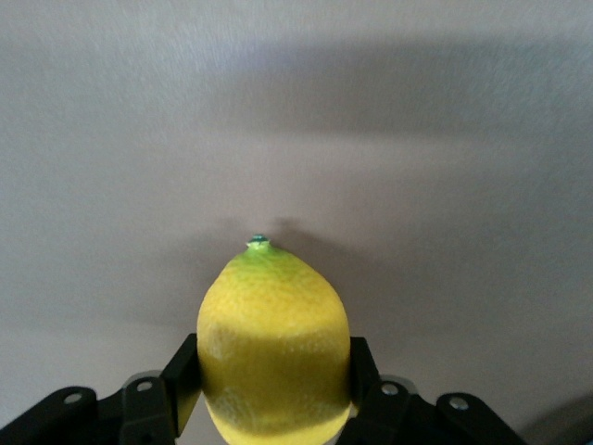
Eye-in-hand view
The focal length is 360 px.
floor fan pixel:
not in this picture
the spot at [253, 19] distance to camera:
130 mm
